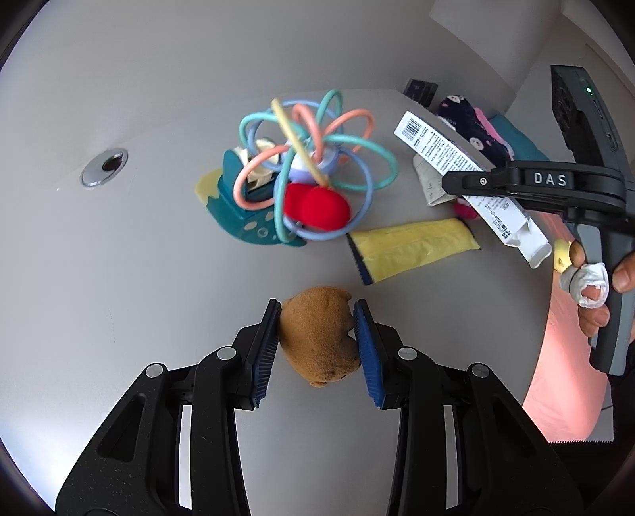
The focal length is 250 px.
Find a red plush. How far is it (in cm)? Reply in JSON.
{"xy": [316, 206], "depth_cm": 15.0}
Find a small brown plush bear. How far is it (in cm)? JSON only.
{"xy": [316, 319], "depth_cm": 9.8}
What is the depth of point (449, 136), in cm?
39.5
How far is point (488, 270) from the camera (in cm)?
22.6
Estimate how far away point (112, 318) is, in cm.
12.4
